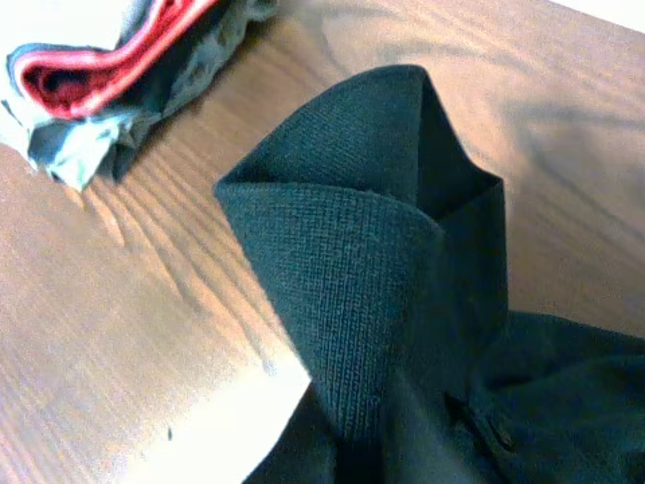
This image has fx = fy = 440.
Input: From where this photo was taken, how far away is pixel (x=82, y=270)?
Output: 37.5 cm
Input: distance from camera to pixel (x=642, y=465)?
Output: 20.4 cm
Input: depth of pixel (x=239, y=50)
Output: 39.4 cm
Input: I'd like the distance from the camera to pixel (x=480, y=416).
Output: 23.6 cm
